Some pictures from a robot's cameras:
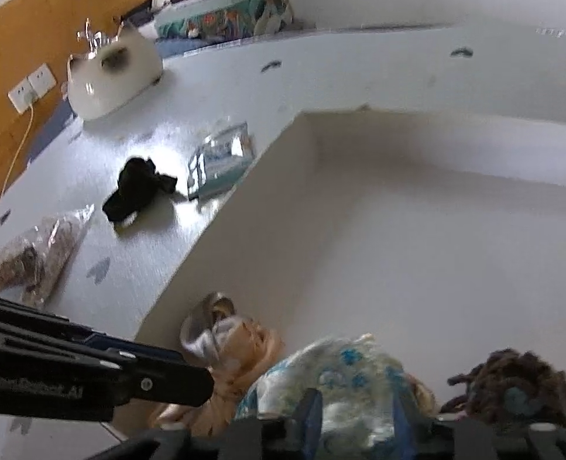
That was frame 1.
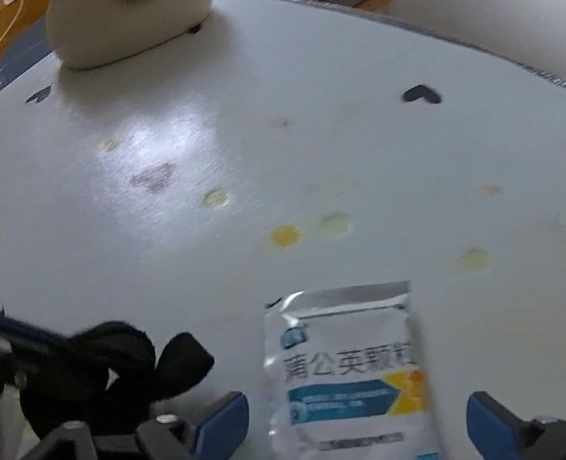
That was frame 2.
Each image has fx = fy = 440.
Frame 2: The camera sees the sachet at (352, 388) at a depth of 163mm.
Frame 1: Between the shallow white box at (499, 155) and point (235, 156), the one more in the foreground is the shallow white box at (499, 155).
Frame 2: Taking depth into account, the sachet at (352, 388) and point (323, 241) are 84mm apart.
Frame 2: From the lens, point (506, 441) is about 89mm away.
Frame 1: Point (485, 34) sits 487mm from the camera.
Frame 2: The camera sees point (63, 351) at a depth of 147mm.
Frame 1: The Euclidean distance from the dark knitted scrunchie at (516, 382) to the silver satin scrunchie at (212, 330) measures 161mm.
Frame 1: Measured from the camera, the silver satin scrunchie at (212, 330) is 238mm away.
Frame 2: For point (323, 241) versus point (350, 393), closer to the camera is point (350, 393).
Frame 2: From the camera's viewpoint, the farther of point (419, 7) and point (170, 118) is point (419, 7).
